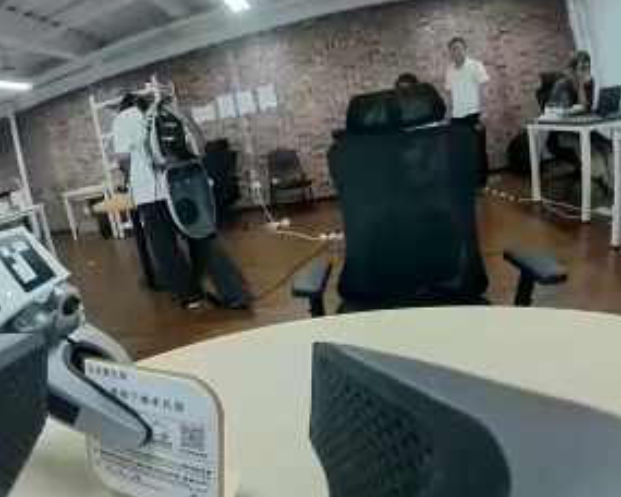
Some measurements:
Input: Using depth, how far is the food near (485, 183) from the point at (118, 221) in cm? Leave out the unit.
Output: not in frame
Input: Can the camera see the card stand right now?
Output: yes
